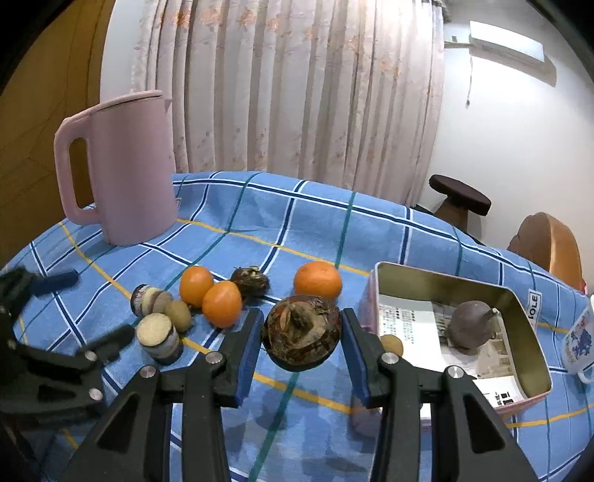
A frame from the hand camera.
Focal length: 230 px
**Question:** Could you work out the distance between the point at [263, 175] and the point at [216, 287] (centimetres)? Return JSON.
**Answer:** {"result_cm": 21.6}

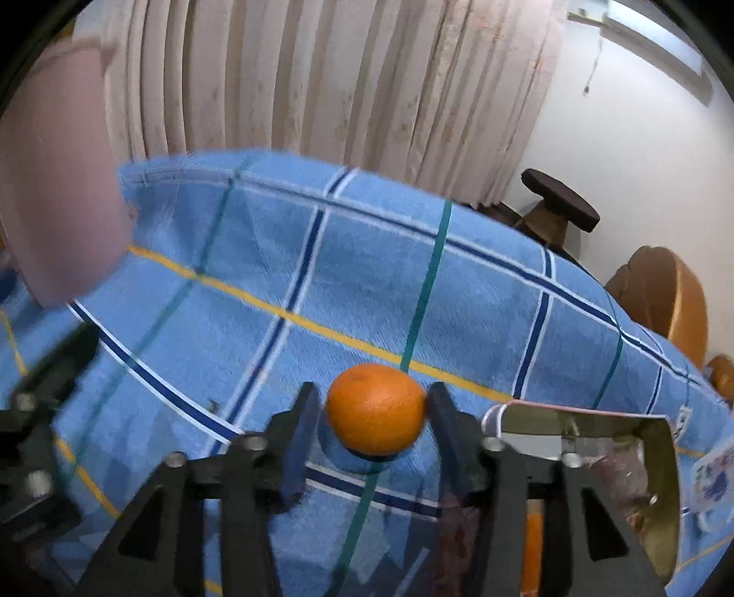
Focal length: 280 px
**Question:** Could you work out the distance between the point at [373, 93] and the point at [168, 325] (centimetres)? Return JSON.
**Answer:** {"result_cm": 107.0}

